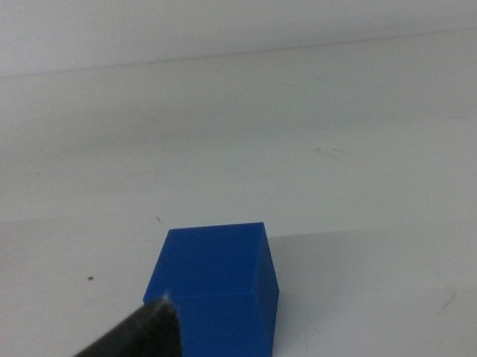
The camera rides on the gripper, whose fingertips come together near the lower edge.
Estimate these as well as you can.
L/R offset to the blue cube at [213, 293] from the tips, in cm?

left: 5.3

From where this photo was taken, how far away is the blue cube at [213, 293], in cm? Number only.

24.8

